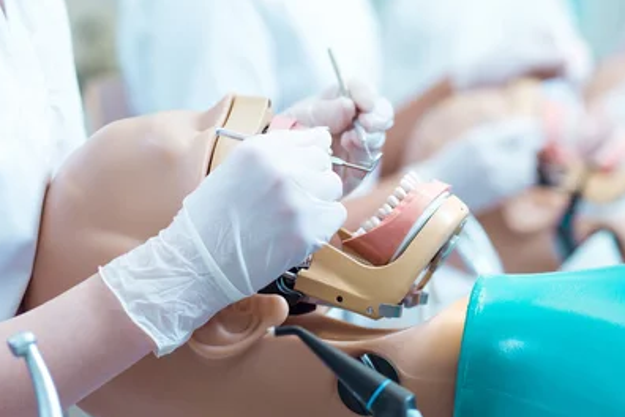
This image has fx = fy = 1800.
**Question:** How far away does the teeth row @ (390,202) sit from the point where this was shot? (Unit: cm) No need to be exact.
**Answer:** 109 cm

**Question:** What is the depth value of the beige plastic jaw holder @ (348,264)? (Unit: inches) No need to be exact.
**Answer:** 42 in

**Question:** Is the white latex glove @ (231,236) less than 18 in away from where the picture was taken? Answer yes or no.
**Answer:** no

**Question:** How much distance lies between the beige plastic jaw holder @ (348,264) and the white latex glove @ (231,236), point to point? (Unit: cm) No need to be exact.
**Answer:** 10 cm

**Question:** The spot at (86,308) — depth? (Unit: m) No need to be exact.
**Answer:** 0.99 m

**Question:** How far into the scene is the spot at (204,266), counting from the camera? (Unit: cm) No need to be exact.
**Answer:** 100 cm

